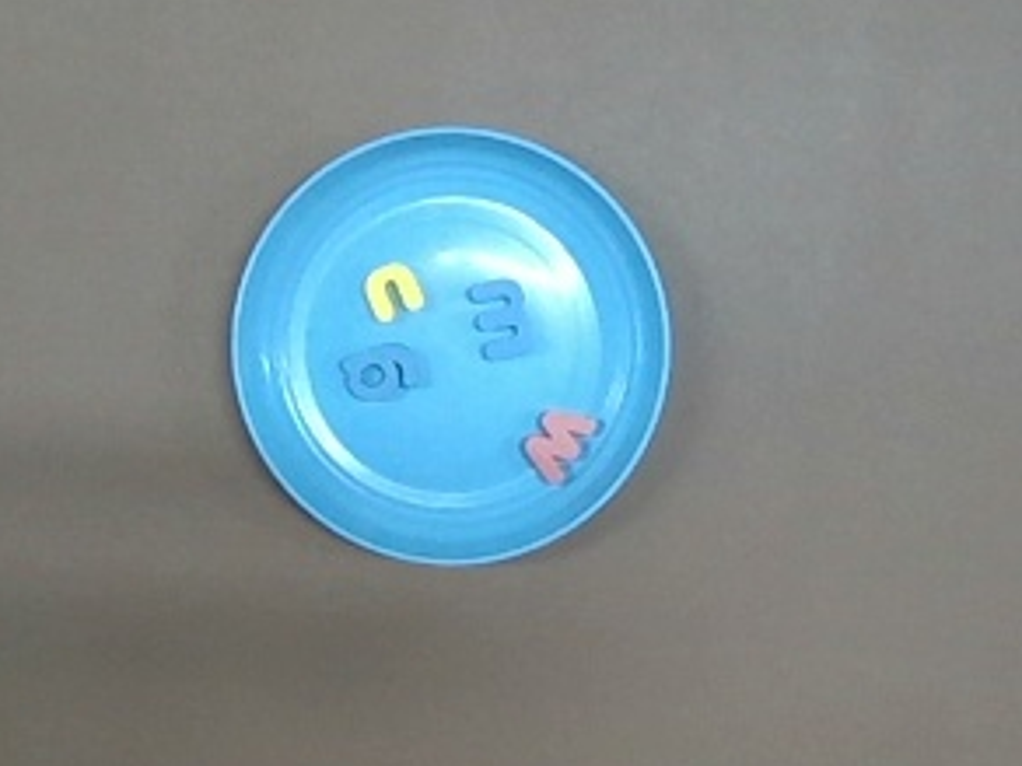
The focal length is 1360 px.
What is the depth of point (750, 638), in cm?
64.9
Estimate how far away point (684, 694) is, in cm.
65.0
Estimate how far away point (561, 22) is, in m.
0.62
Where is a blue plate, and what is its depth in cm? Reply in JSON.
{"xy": [456, 484], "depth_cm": 63.3}
